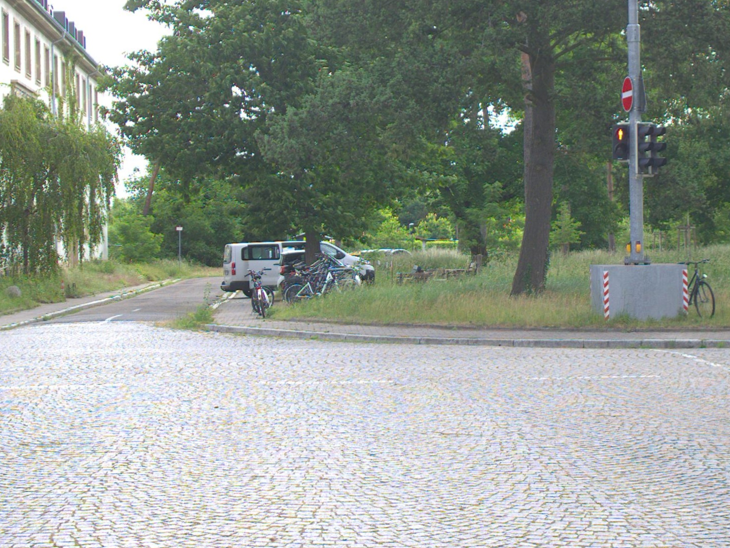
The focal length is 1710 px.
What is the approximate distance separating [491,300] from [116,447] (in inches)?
857

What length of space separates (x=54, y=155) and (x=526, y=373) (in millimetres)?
40479

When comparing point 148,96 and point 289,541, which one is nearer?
point 289,541

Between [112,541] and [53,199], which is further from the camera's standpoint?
[53,199]

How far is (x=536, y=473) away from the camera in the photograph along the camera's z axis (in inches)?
457

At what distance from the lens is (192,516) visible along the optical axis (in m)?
9.79

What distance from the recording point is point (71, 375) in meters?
21.1

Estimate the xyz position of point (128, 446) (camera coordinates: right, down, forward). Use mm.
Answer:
(-1848, 1342, 13388)

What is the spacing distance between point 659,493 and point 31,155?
4962 cm

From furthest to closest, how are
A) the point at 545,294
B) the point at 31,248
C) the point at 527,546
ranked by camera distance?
the point at 31,248 > the point at 545,294 > the point at 527,546

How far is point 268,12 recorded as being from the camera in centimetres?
4768

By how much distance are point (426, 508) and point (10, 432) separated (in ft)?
18.9

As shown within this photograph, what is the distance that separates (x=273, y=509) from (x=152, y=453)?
3.01 m

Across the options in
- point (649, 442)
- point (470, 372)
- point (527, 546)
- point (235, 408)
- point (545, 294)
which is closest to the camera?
point (527, 546)

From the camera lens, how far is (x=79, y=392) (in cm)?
1867

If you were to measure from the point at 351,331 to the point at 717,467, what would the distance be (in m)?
19.1

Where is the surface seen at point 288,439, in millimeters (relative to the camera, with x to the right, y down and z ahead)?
(-615, 1318, 13780)

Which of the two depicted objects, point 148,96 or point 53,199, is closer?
point 148,96

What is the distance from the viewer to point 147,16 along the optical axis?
49.2 metres

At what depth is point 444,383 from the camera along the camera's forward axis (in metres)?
19.2

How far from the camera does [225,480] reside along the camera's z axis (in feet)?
37.1

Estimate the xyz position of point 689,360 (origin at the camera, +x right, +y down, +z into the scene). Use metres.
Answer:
(4.18, 1.10, 22.12)

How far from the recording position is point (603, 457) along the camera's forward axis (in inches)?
488
